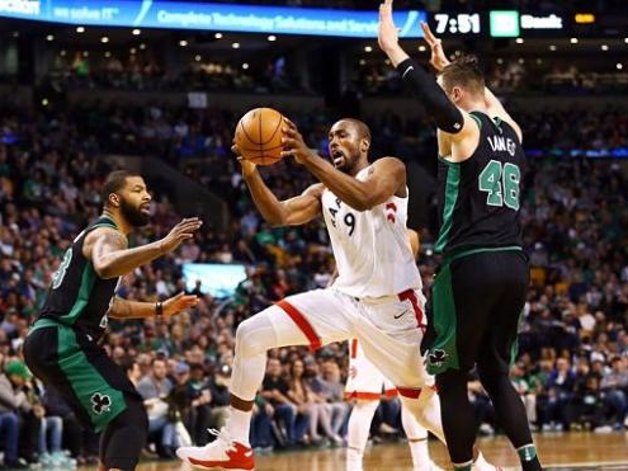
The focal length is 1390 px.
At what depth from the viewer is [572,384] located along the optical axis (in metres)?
23.5

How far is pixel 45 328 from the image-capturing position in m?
8.20

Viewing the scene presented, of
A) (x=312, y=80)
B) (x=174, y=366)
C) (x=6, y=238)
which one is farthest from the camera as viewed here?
(x=312, y=80)

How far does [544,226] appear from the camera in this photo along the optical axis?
33.1 m

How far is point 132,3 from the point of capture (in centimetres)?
3270

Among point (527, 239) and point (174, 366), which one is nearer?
point (174, 366)

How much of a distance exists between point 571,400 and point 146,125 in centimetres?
1508

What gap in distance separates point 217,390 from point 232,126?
1775 centimetres

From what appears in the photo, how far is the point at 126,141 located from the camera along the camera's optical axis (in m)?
33.1

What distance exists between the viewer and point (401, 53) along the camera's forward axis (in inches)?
307

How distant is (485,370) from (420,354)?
0.78 m

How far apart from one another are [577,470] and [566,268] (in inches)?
757

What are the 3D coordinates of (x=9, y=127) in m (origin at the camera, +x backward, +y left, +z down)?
(-29.91, 6.60, -2.34)

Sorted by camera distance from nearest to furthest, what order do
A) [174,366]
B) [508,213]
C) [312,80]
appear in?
1. [508,213]
2. [174,366]
3. [312,80]

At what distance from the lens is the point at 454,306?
7921mm

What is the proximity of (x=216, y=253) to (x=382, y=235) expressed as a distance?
18.2 meters

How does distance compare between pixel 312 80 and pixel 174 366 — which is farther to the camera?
pixel 312 80

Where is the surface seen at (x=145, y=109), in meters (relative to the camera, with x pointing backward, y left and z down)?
(-35.29, 4.30, -3.20)

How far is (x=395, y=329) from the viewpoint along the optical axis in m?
9.10

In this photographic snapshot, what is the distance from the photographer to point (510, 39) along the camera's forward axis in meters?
36.2

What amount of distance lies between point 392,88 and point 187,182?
9.47 meters

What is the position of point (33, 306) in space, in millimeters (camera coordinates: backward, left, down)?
(-20167, 4093, 1037)

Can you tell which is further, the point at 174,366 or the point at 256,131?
the point at 174,366
